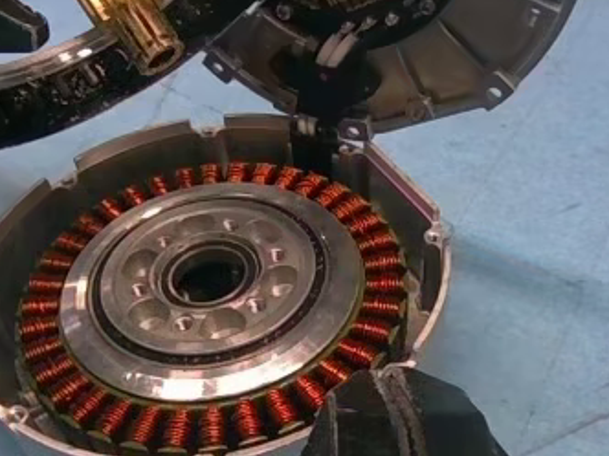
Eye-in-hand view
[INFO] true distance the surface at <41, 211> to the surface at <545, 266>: 12.3 cm
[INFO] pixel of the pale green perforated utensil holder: not in frame
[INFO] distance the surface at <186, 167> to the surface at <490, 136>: 9.8 cm
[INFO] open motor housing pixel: <206, 339>
